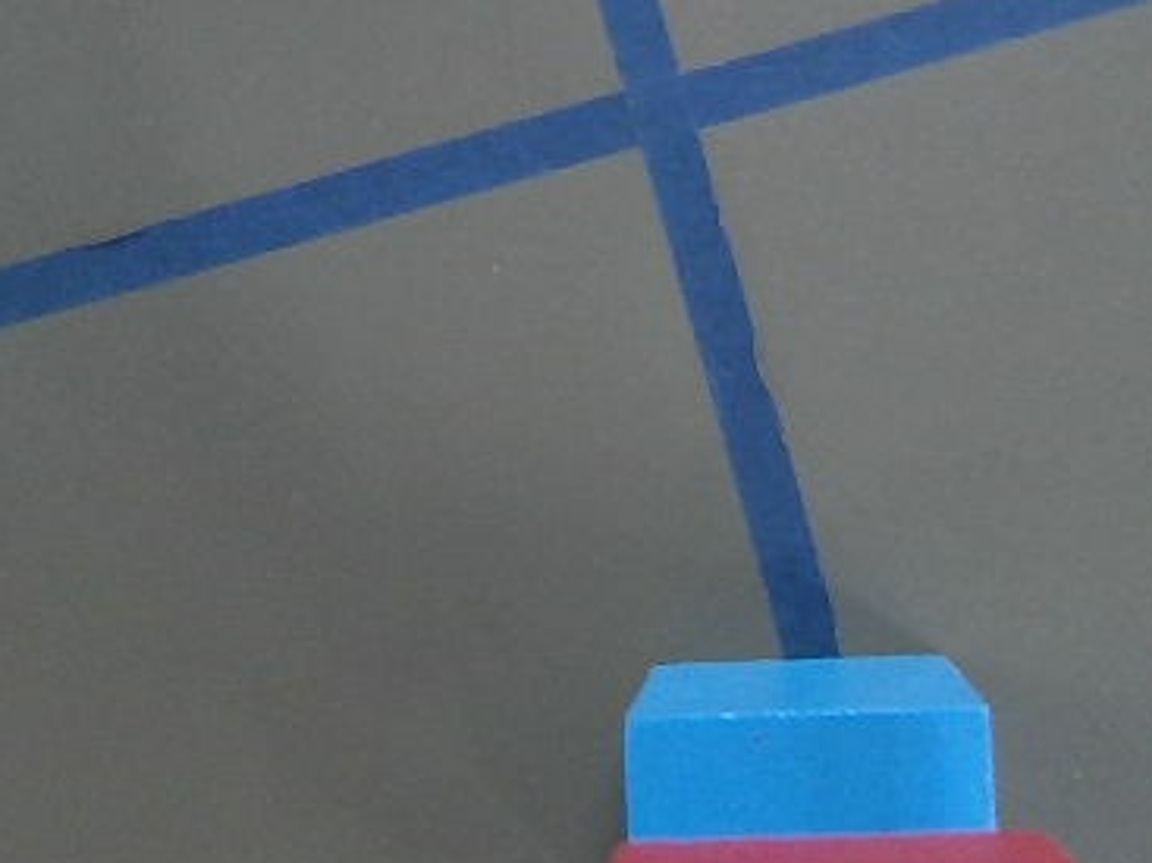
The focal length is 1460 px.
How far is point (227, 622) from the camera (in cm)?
24.2
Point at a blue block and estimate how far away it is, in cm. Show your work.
Pixel: (852, 742)
Opposite edges: (625, 753), (989, 741)
Size in pixels = sqrt((989 - 625)**2 + (753 - 741)**2) = 364 px
True size ~ 4.9 cm
Depth = focal length * true size / size in pixels = 1460 * 4.9 / 364 = 19.7 cm
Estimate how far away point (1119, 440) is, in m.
0.24
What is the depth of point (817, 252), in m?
0.24
